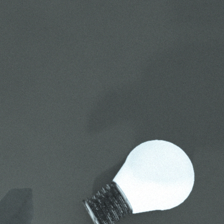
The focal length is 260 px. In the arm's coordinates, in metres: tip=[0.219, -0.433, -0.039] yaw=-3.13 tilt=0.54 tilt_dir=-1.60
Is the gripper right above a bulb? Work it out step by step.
Bulb: pixel (144, 183)
Where the gripper would land: (120, 205)
Gap right in the picture ≈ 0.015 m
Gap up in the picture ≈ 0.013 m
Picture right, in the arm's axes = (cos(yaw), sin(yaw)) = (cos(-3.13), sin(-3.13)) = (-1.000, -0.012)
Picture up, in the arm's axes = (-sin(yaw), cos(yaw)) = (0.012, -1.000)
Move = gap right · picture right + gap up · picture up = 0.015 · (-1.000, -0.012) + 0.013 · (0.012, -1.000) = (-0.015, -0.013) m
New position = tip + move = (0.219, -0.433) + (-0.015, -0.013) = (0.204, -0.446) m
Distance to move = √((-0.015)² + (-0.013)²) = 0.01985 m
Lined up (within 0.02 m)? 0.01985 < 0.02, so yes
